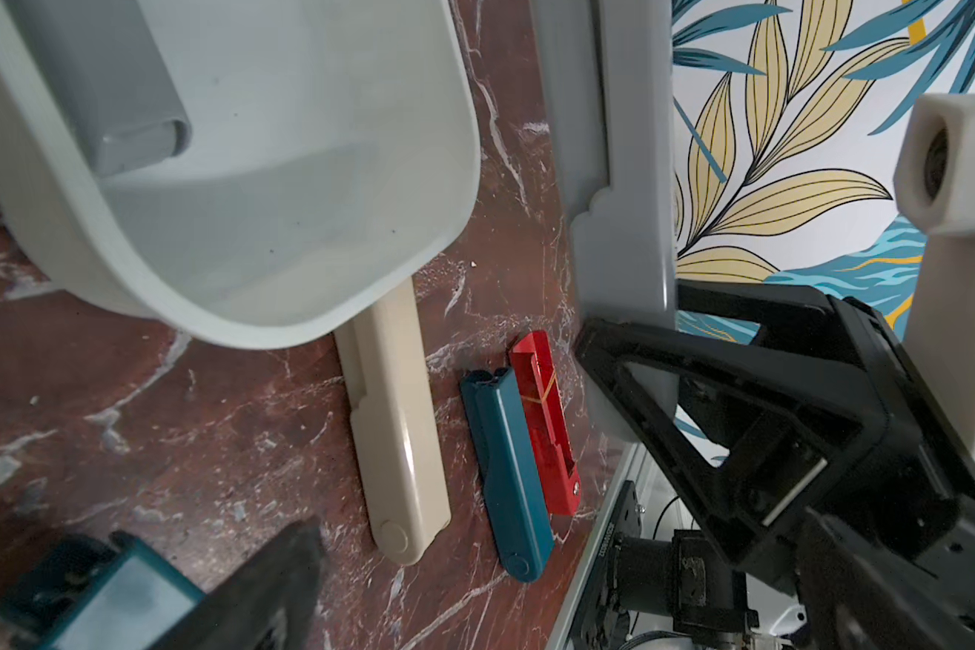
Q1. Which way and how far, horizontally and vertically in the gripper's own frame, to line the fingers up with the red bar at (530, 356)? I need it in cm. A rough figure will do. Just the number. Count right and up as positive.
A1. [-2, -14]

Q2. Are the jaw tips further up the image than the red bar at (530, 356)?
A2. no

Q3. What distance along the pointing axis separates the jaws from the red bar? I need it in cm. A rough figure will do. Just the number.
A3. 24

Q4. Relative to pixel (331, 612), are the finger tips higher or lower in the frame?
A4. higher

